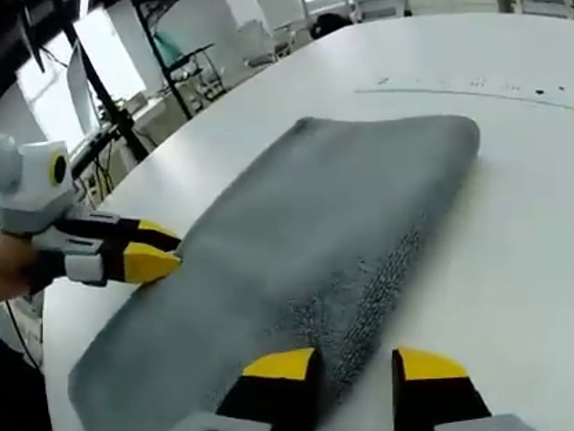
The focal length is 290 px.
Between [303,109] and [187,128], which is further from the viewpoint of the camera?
[187,128]

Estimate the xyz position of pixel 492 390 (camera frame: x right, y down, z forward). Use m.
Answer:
(0.079, 0.073, 0.081)

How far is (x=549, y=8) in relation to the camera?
1039 millimetres

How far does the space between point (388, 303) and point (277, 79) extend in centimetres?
57.6

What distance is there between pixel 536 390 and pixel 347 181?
0.531 feet

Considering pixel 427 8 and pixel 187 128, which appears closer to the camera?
pixel 187 128

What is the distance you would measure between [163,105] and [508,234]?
7.345 feet

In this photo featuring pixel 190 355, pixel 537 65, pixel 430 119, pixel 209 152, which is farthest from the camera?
pixel 209 152

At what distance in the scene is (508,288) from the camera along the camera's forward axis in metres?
0.107

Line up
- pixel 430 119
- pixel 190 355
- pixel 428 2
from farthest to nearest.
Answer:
pixel 428 2, pixel 430 119, pixel 190 355

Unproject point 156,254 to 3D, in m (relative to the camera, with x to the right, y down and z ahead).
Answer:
(-0.104, 0.029, 0.212)

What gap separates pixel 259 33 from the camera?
2.861 metres

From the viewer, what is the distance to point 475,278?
0.120 meters

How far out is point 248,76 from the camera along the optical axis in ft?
9.279

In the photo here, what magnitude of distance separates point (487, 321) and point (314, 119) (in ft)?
0.756

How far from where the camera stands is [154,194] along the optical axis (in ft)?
1.321

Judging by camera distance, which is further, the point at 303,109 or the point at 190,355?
the point at 303,109

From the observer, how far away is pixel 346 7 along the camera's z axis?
2.248 m

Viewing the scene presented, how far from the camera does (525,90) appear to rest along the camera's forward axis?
8.13 inches

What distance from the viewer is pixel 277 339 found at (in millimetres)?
129

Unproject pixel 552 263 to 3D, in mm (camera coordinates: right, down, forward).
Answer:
(131, 25, 100)

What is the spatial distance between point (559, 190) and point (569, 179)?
0.051ft
